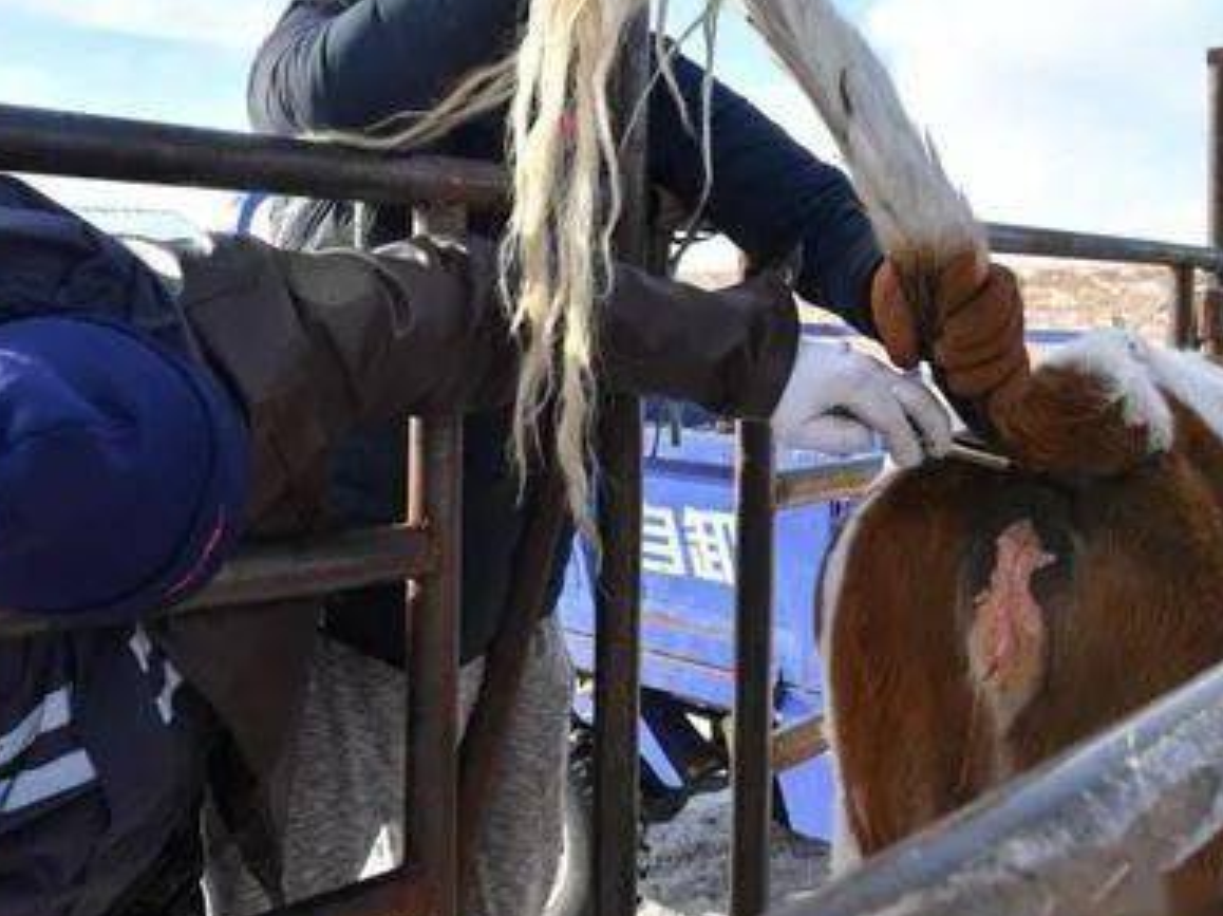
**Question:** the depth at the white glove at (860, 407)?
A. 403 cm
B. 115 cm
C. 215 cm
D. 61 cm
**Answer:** C.

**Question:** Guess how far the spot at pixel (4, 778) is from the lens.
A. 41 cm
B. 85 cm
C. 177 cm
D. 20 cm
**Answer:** C.

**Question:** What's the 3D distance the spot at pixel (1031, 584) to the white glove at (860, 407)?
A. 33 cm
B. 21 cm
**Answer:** A.

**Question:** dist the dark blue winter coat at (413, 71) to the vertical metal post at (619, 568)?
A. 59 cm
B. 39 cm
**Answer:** A.

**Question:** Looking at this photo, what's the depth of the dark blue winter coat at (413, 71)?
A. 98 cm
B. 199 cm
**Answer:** B.

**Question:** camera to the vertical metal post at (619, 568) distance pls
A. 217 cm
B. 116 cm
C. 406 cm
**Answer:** A.

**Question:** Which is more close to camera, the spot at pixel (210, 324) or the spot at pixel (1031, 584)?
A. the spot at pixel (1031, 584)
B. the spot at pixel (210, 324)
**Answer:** B.

